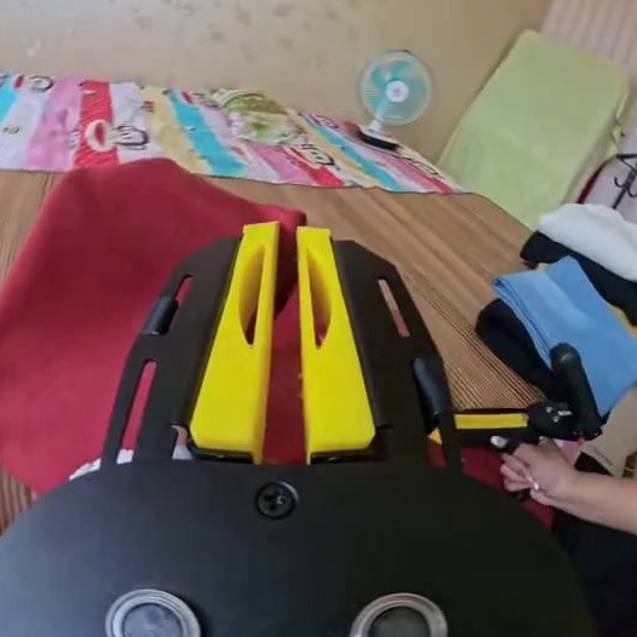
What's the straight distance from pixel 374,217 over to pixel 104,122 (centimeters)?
82.3 cm
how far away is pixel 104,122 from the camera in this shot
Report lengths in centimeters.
72.7 cm
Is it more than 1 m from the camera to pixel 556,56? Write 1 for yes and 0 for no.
1
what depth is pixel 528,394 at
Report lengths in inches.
23.1 in
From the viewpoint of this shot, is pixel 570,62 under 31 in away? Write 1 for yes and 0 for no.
0
